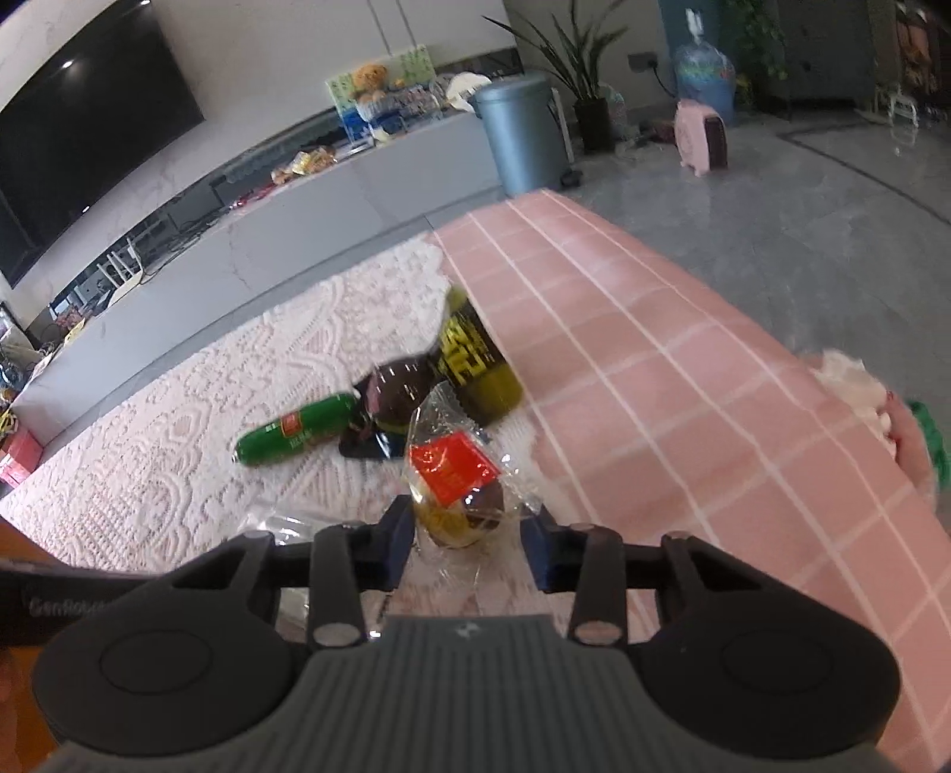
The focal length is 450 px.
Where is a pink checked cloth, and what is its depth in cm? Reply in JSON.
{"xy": [684, 387], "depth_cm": 19.5}
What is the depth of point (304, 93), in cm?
125.8
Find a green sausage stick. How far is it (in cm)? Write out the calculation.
Pixel: (298, 431)
Edge pixels: (289, 413), (305, 451)
Span in pixels = sqrt((305 - 289)^2 + (451 - 413)^2) = 41 px
Real span: about 2.3 cm
Depth = focal length * real span / span in pixels = 450 * 2.3 / 41 = 25.2 cm
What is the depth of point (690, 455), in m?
0.17
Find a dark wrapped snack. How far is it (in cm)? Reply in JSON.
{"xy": [396, 390], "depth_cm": 21.4}
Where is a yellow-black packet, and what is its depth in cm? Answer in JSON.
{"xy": [476, 363], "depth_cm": 20.6}
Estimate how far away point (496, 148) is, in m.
1.28
